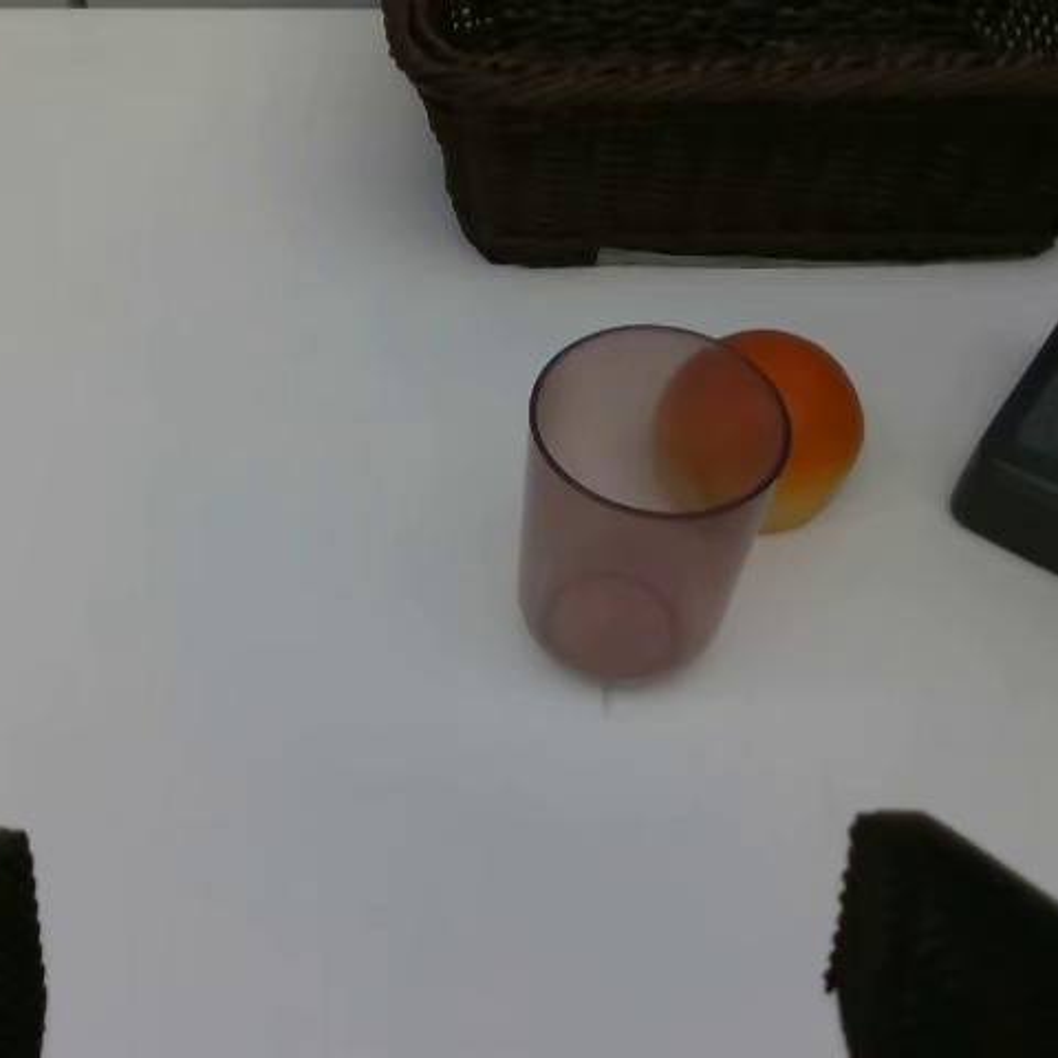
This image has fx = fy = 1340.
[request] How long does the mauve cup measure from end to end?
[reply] Around 107 mm long.
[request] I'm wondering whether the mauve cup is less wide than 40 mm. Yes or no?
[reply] No
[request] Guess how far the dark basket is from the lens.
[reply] Somewhere near 461 mm.
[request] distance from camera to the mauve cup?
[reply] I'd say 406 mm.
